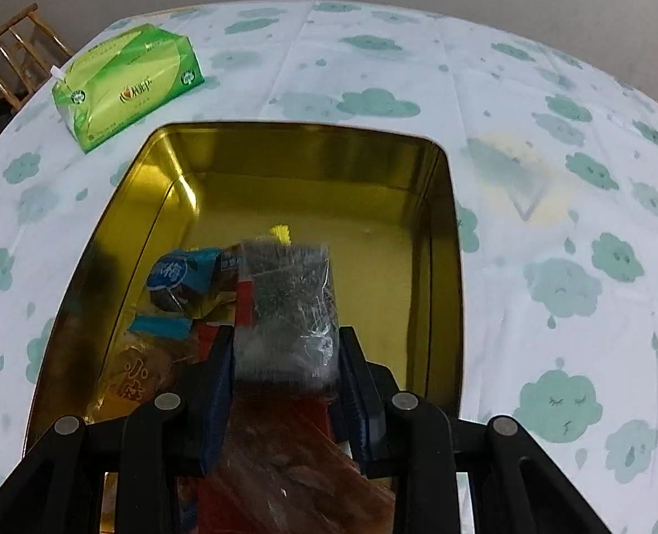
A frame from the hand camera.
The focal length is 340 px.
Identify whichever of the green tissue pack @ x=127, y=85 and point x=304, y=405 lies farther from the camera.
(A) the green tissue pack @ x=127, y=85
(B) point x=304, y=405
A
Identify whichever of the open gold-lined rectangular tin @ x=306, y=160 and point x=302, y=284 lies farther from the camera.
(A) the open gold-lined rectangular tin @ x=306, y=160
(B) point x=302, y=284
A
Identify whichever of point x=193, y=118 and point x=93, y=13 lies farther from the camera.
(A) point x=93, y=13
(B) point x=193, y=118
A
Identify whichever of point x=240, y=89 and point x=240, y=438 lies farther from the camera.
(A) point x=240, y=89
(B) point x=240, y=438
A
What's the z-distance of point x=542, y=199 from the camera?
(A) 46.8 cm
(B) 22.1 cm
B
